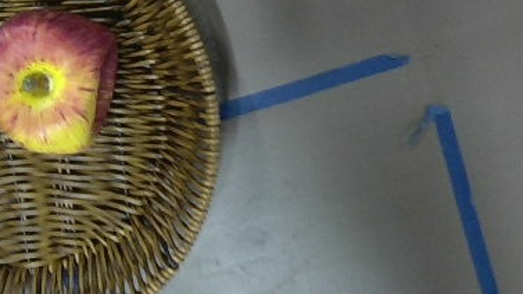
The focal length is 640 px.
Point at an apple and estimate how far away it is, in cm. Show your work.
Pixel: (49, 64)
Edges: (32, 151), (58, 12)
Span in pixels = sqrt((58 - 32)**2 + (151 - 12)**2) = 141 px
Physical span ~ 6.5 cm
Depth = focal length * physical span / span in pixels = 640 * 6.5 / 141 = 29.5 cm
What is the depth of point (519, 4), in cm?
33.6
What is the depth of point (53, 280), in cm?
35.7
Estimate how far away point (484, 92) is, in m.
0.344
